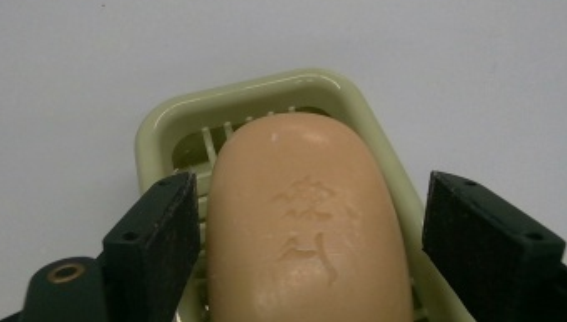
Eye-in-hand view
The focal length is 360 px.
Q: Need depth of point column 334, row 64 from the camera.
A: 19 centimeters, roughly.
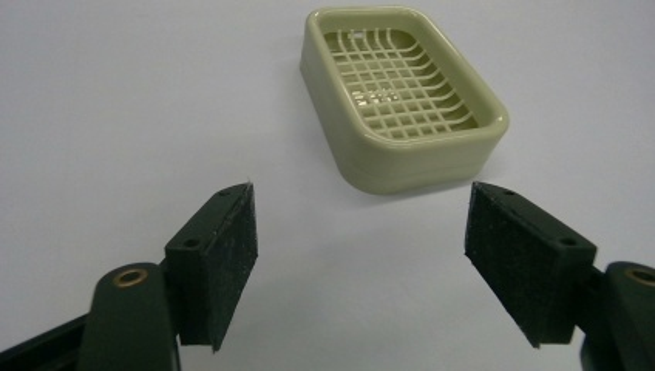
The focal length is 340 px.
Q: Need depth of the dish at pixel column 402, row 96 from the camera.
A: 20 centimeters, roughly.
